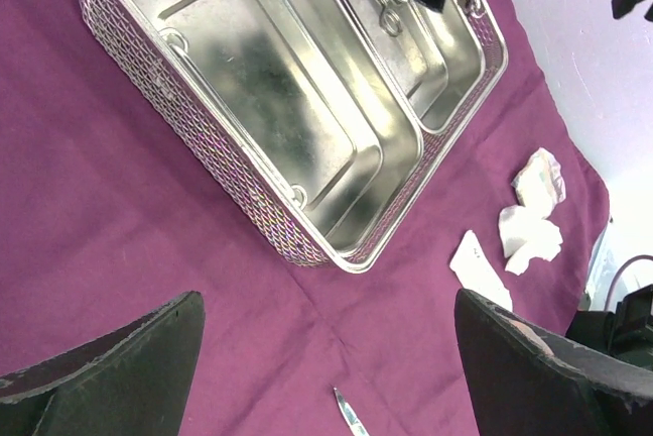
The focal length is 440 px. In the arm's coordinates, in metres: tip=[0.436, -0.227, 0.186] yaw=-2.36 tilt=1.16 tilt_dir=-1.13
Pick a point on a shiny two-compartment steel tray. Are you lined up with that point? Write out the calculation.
Shiny two-compartment steel tray: at (317, 95)
Where the gripper would land if lowered straight down: (170, 307)
Offset right in the picture: about 0.112 m
Offset up in the picture: about 0.179 m
Picture right, in the arm's axes = (cos(yaw), sin(yaw)) = (cos(-2.36), sin(-2.36)) = (-0.710, -0.704)
Picture up, in the arm's axes = (-sin(yaw), cos(yaw)) = (0.704, -0.710)
Move = offset right * picture right + offset up * picture up = 0.112 * (-0.710, -0.704) + 0.179 * (0.704, -0.710) = (0.046, -0.206) m
Target = tip + move = (0.436, -0.227) + (0.046, -0.206) = (0.482, -0.433) m
Length of the move = sqrt(0.046^2 + (-0.206)^2) = 0.211 m
Lined up (within 0.02 m)? 0.211 >= 0.02, so no
